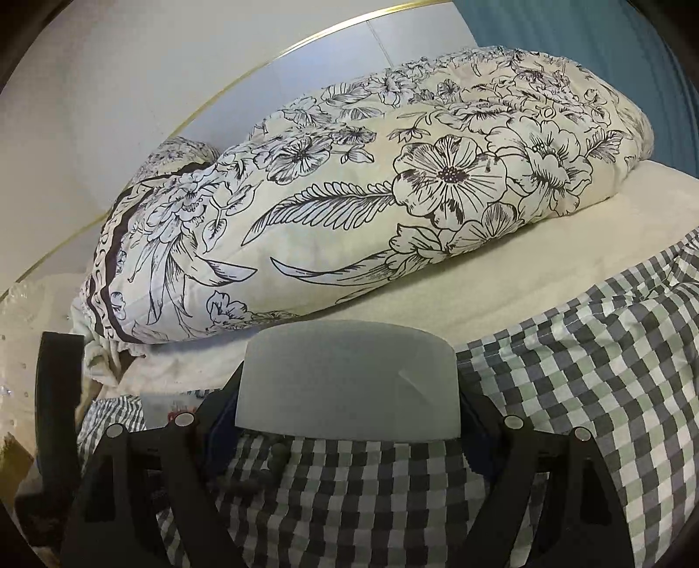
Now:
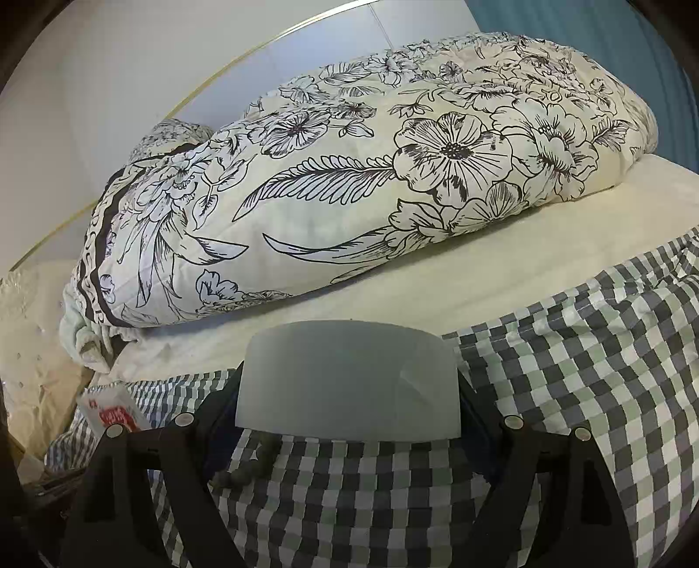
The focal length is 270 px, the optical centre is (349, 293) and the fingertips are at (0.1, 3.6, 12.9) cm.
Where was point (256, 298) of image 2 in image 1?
[265, 318]
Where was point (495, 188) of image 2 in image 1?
[490, 210]
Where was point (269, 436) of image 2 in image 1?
[278, 447]
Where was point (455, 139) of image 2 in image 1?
[451, 163]
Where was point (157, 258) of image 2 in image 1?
[168, 278]
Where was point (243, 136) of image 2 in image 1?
[249, 160]
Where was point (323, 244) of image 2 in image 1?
[328, 267]
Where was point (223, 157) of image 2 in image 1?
[231, 181]
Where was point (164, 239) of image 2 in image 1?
[175, 260]
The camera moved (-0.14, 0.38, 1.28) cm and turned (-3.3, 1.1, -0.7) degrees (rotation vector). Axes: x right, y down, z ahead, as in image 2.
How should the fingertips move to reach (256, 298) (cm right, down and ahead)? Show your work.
Match in image 1: (265, 318)
Lens distortion: small
With the camera's turn undone = (265, 318) rotated by (3.3, -1.1, 0.7) degrees = (259, 301)
Shift in x = 259 - 256 = 3 px, too small to triangulate
Depth by eye ≈ 24.1 cm
Right of the camera ≈ -8.7 cm
Down from the camera ≈ 0.5 cm
From the fingertips = (right, down, depth) - fingertips = (-8.7, 0.5, 24.1) - (0.1, 3.6, 12.9) = (-8.8, -3.1, 11.2) cm
Between the fingers? no
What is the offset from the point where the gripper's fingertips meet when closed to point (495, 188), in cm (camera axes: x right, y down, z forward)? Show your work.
Match in image 1: (490, 210)
Lens distortion: too large to triangulate
Depth by eye ≈ 17.6 cm
Right of the camera ≈ 11.3 cm
Down from the camera ≈ -8.1 cm
From the fingertips = (right, down, depth) - fingertips = (11.3, -8.1, 17.6) - (0.1, 3.6, 12.9) = (11.2, -11.7, 4.7) cm
Between the fingers? no
